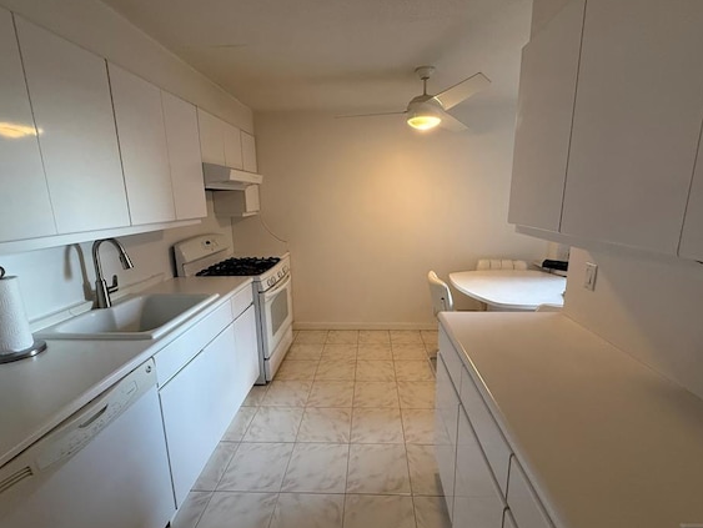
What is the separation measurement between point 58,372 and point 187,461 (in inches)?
32.0

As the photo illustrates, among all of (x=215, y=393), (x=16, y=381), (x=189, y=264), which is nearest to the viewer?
(x=16, y=381)

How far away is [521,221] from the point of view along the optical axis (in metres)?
1.40

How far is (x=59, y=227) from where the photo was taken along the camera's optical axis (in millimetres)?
1317

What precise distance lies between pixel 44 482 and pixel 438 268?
11.0ft

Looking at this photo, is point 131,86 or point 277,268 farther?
point 277,268

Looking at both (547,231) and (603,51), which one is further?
(547,231)

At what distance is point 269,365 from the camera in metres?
2.77

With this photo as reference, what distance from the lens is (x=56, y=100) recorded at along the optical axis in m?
1.30

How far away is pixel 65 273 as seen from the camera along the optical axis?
1689mm

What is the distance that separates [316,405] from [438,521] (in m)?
1.16

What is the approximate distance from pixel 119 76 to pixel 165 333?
1288 millimetres

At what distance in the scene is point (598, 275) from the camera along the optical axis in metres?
1.35

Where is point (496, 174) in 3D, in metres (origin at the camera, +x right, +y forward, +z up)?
(1.56, 3.40, 0.96)

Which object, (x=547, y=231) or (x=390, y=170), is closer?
(x=547, y=231)

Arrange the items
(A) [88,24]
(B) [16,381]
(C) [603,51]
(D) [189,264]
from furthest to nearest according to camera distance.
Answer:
(D) [189,264]
(A) [88,24]
(B) [16,381]
(C) [603,51]

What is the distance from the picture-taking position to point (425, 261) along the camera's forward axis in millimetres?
3656

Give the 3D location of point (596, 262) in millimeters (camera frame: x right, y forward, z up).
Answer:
(1066, 1372, 5)

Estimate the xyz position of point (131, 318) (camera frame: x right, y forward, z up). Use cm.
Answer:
(-131, 197, -33)

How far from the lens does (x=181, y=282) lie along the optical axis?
7.93ft

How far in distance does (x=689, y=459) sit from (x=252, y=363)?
2.46 metres

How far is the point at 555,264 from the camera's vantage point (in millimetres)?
3266

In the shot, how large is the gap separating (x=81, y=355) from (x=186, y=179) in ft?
4.28
